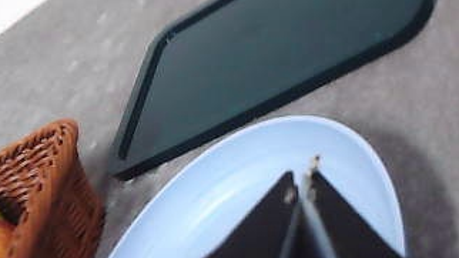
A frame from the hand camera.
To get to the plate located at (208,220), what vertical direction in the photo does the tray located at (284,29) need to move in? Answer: down
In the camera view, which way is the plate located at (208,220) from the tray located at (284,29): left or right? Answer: left
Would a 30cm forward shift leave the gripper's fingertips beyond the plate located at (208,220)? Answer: Yes.
